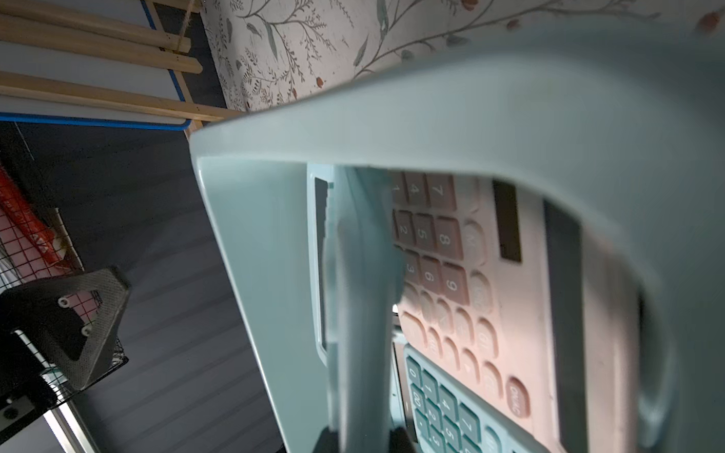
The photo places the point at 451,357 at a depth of 17.7 cm.
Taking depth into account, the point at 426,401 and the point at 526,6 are 20.9 cm apart.
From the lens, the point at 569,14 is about 15.4 cm away.
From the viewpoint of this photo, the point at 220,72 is 54.9 cm away.
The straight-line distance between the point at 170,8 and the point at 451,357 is 56.3 cm.
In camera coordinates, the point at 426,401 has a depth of 21.4 cm.
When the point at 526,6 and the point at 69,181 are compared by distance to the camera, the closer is the point at 526,6.
